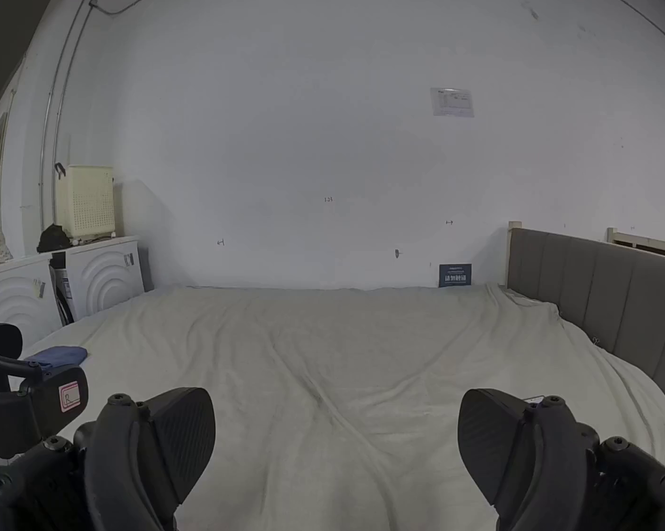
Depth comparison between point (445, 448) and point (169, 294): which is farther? Point (169, 294).
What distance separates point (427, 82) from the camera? Roughly 1.13 m.
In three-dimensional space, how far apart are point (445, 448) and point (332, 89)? Roughly 1.51 m.
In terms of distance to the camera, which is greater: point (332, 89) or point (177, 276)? Point (177, 276).
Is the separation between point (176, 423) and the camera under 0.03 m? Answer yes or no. No.
